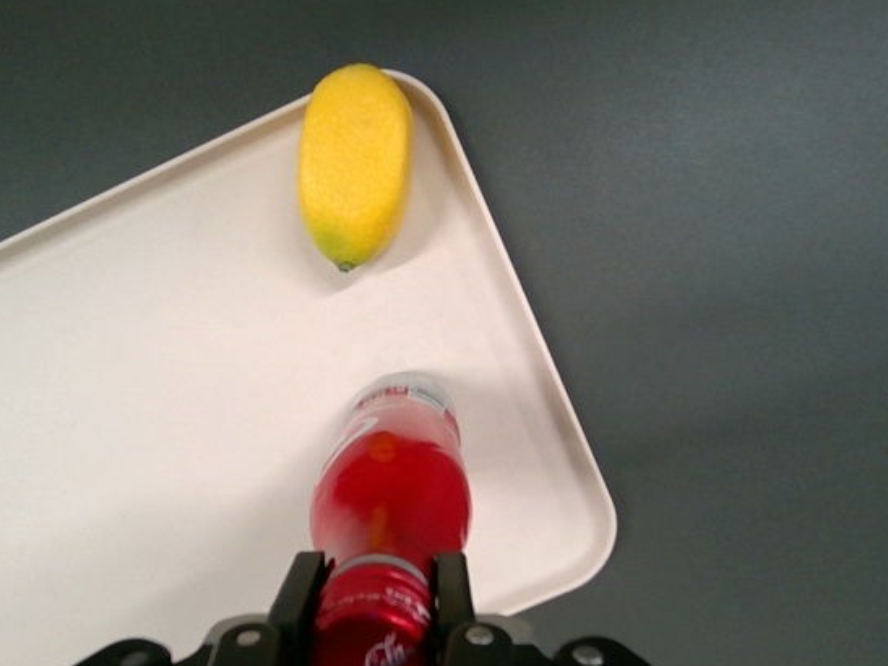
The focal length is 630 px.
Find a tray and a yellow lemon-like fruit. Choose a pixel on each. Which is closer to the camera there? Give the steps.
Tray: pixel (129, 470), depth: about 31.0 cm
Yellow lemon-like fruit: pixel (356, 164), depth: about 24.9 cm
Depths: 24.9 < 31.0
Closer: yellow lemon-like fruit
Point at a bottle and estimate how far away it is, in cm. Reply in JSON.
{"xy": [392, 486], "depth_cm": 16.9}
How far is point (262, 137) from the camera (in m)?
0.295
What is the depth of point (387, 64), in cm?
29.0
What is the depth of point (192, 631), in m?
0.319
